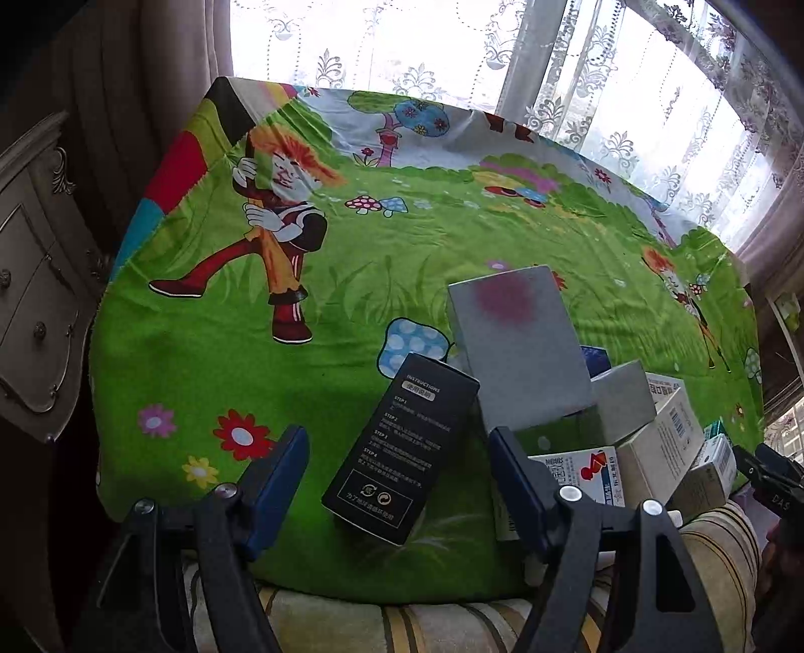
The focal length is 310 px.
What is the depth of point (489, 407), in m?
0.150
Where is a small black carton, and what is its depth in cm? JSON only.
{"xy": [381, 486], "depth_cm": 11.7}
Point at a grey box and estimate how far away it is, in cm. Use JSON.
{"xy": [509, 320], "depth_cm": 16.2}
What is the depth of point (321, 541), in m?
0.129
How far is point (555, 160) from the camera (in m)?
0.447
